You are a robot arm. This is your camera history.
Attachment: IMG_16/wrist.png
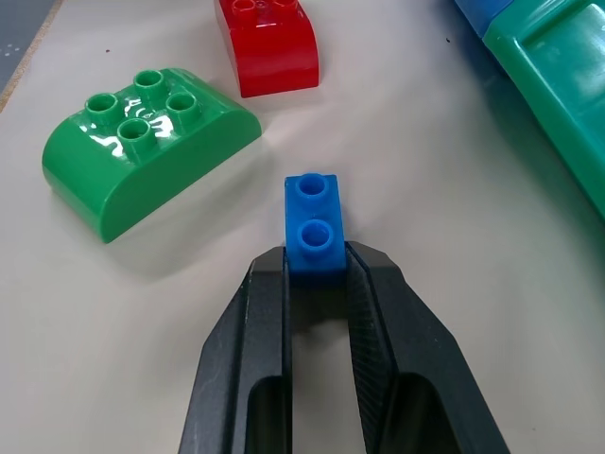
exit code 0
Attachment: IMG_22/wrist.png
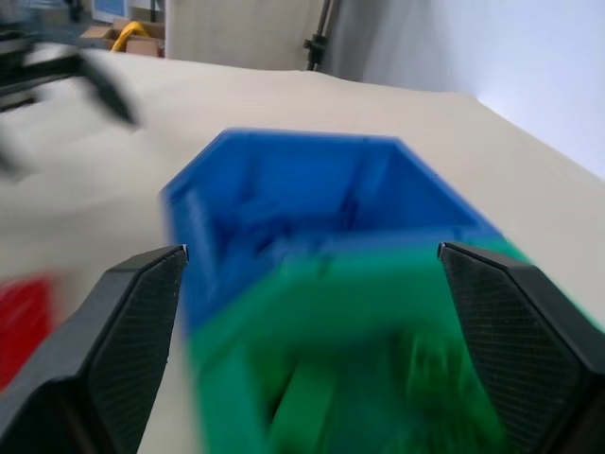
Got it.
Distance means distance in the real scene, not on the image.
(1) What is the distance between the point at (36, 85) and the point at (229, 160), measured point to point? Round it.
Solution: 5 in
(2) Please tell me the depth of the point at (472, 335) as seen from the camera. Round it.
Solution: 3 in
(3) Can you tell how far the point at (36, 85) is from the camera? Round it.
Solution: 9 in
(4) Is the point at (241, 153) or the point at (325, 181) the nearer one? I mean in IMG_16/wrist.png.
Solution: The point at (325, 181)
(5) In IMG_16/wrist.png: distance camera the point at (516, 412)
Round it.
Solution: 3 in
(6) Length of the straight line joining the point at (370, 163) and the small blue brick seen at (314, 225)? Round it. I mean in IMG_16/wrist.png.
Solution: 2 in
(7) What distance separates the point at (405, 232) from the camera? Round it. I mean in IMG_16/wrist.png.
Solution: 4 in
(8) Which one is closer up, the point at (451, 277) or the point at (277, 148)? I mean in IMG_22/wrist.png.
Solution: The point at (451, 277)
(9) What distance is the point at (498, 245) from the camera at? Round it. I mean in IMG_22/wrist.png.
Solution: 8 in
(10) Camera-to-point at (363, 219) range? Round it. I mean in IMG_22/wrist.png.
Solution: 12 in
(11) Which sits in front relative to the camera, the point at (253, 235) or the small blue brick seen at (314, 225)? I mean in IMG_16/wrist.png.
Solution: The small blue brick seen at (314, 225)
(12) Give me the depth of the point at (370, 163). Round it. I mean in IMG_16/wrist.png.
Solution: 5 in
